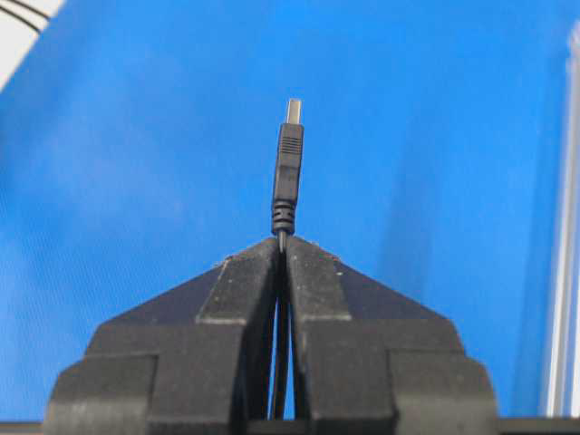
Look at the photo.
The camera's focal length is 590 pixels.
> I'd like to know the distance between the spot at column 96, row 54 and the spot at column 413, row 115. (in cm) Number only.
15.8
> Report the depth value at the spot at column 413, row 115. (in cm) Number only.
27.3
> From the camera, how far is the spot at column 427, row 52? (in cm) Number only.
29.2
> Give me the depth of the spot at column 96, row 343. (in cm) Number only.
7.6
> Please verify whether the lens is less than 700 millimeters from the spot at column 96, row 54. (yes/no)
yes
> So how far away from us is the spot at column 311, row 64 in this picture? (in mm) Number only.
288
